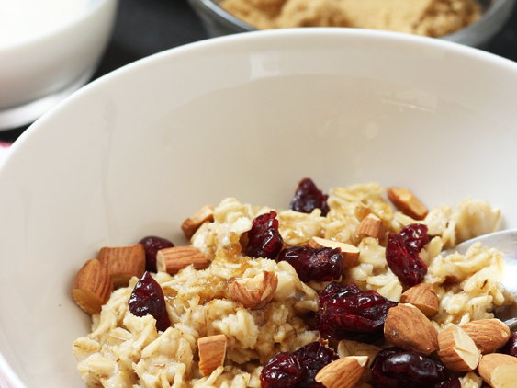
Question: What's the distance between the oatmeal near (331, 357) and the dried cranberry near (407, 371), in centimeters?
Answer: 2.0 centimeters

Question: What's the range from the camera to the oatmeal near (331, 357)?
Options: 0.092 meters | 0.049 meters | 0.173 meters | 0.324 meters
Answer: 0.324 meters

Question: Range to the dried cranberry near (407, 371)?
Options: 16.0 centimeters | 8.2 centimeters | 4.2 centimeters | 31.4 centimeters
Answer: 31.4 centimeters

